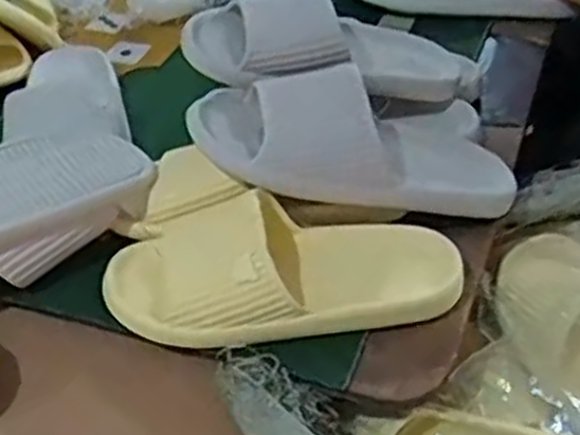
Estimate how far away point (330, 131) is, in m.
0.64
